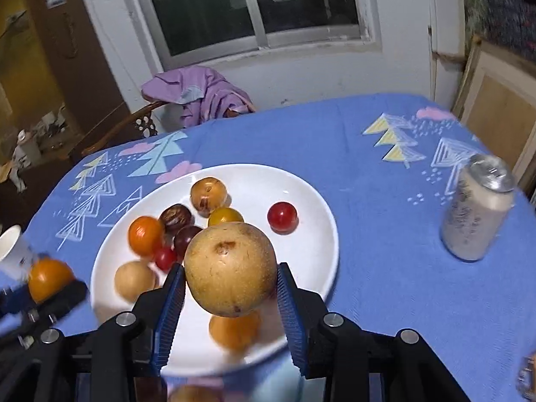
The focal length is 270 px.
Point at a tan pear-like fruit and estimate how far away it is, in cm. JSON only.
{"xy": [230, 269], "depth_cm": 10.4}
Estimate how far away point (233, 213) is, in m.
0.265
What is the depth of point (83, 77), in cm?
102.1
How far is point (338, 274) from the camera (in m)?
0.225
